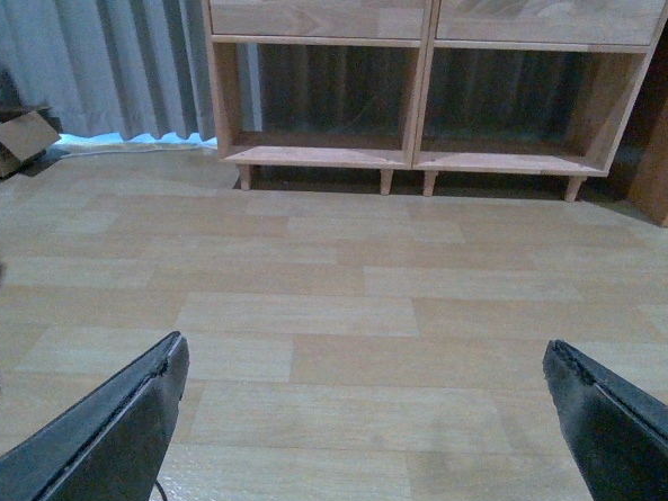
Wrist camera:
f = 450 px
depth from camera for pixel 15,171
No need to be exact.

around 1.59 m

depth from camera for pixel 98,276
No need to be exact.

around 1.02 m

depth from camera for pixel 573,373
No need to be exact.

around 0.09 m

